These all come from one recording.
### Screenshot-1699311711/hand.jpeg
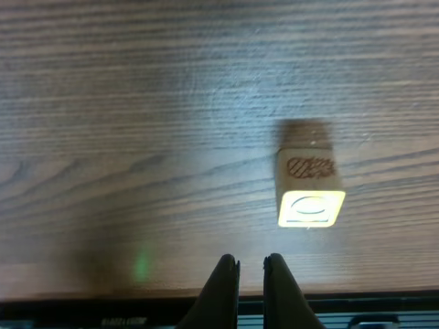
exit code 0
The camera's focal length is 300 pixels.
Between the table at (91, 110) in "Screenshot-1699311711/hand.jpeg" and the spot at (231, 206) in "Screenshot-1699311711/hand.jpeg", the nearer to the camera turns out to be the table at (91, 110) in "Screenshot-1699311711/hand.jpeg".
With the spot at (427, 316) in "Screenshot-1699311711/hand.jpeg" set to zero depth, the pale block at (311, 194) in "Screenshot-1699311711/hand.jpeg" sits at -5.7 inches.
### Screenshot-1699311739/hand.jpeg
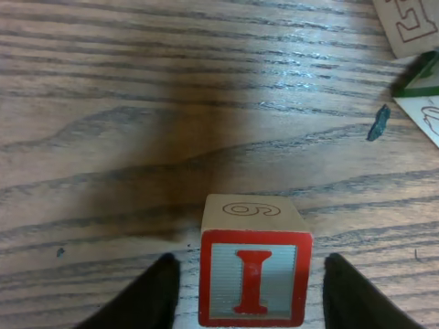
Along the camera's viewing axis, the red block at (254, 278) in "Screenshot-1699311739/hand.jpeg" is 3.1 inches out.
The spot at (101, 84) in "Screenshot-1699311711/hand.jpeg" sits 5.5 inches from the camera.
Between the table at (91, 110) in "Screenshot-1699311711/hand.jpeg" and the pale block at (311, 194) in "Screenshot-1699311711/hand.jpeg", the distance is 4.5 inches.
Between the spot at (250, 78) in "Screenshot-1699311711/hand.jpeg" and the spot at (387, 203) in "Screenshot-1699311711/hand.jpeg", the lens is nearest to the spot at (250, 78) in "Screenshot-1699311711/hand.jpeg".
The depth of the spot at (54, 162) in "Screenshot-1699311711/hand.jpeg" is 7.0 inches.
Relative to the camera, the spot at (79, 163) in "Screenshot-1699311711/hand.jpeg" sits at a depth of 7.0 inches.
